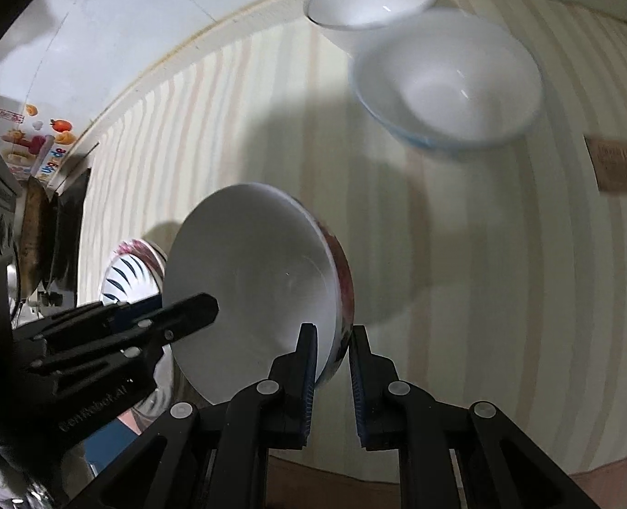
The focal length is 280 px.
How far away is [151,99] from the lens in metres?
0.366

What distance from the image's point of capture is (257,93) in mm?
261

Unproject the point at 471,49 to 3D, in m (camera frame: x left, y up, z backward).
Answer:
(-0.134, 0.182, -0.171)

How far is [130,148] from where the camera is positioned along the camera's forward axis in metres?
0.376

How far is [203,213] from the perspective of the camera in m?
0.150

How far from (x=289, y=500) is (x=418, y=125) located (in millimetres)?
371

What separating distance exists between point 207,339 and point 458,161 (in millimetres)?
206

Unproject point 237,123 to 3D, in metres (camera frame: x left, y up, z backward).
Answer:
(0.081, 0.137, -0.268)

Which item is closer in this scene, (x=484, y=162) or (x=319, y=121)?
(x=484, y=162)

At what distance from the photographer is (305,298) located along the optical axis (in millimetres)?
160

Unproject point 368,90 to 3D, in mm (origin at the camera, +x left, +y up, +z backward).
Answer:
(-44, 138, -207)

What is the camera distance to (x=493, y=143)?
16.6 centimetres

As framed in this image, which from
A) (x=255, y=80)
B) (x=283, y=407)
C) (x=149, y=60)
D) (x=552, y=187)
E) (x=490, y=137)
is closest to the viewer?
(x=283, y=407)

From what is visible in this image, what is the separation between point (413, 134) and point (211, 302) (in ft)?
0.591

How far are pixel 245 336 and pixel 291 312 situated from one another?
3.3 cm

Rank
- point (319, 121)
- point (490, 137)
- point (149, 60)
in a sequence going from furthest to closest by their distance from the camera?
point (149, 60), point (319, 121), point (490, 137)

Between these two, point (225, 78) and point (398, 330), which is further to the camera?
point (225, 78)

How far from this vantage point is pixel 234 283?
167 millimetres

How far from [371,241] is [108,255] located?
16.34 inches

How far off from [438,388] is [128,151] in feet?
1.723

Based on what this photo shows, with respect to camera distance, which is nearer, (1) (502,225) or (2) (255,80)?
(1) (502,225)

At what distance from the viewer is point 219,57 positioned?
0.984ft

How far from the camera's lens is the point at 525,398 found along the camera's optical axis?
141 millimetres
